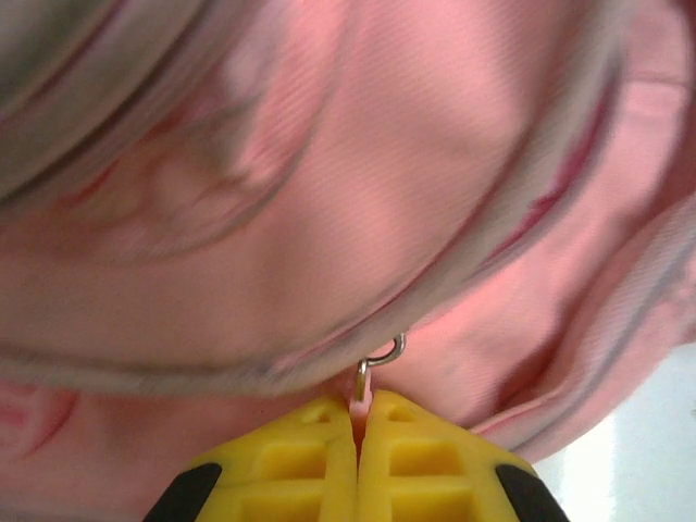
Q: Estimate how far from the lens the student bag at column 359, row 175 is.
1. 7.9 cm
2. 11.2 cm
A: 1
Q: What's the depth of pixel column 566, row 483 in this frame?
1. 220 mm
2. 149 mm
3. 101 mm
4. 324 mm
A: 2
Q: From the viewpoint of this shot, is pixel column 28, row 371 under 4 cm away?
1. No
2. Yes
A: 1
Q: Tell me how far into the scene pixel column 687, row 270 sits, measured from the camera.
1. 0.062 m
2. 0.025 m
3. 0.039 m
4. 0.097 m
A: 4
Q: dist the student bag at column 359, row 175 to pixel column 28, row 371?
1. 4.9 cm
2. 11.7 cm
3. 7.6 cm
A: 3
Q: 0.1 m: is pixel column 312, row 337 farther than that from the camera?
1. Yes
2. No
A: 2
